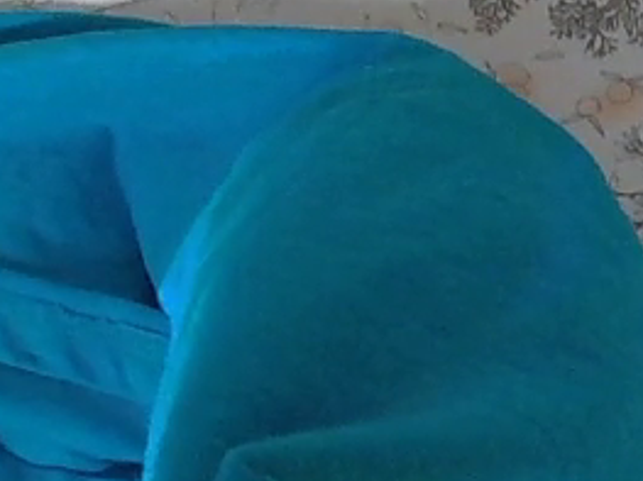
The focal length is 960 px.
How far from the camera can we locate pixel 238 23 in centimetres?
32.4

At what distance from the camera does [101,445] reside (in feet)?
0.836

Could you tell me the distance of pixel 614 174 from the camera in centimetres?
27.2

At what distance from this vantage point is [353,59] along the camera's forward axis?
0.277m

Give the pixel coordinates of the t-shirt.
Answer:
(155, 335)

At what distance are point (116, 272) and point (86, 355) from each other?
0.029 metres

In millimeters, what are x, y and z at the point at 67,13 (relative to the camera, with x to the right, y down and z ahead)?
(-90, -81, 333)

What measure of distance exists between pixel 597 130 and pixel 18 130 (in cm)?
17.5

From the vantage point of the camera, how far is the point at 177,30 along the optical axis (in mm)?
295

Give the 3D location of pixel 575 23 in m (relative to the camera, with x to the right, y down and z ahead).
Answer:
(0.072, -0.062, 0.286)

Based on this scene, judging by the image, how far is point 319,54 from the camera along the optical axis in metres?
0.280

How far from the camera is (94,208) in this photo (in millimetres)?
291

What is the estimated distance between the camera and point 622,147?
27.3cm
